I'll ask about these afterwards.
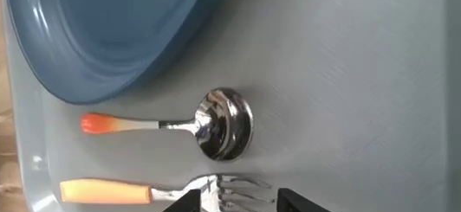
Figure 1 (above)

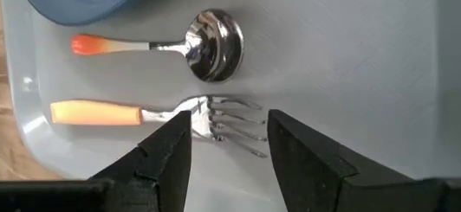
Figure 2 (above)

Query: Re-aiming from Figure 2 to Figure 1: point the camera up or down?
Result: Up.
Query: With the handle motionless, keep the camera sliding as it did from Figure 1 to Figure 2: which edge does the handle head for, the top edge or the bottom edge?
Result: The top edge.
